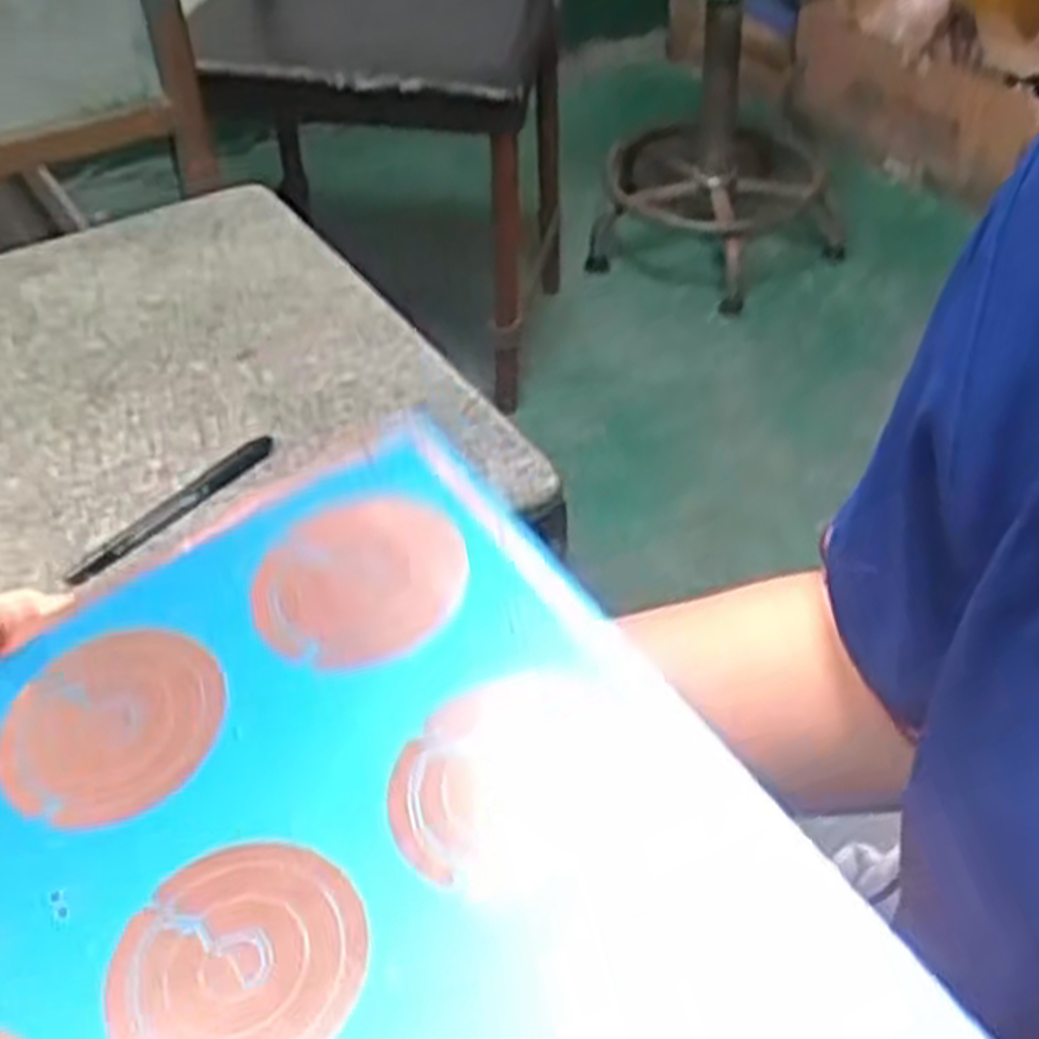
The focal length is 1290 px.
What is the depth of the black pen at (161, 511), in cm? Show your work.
Edges: (64, 584), (273, 439)
True size across the view: about 13.9 cm
Apparent size = sqrt((273 - 64)^2 + (584 - 439)^2) = 254 px
Depth = focal length * true size / apparent size = 1290 * 13.9 / 254 = 70.6 cm
